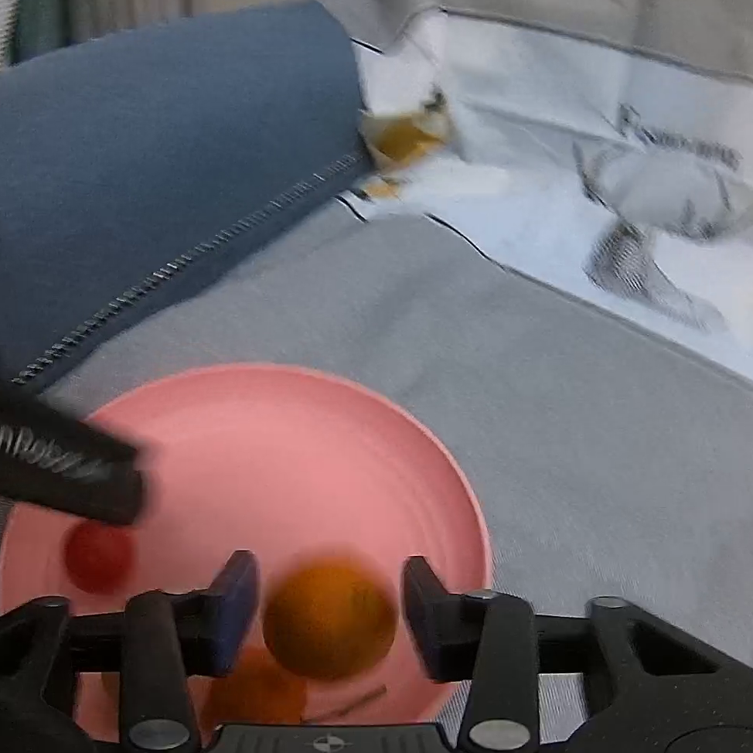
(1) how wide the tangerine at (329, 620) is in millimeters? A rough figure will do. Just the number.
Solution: 29
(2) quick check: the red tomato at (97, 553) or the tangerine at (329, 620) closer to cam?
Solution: tangerine
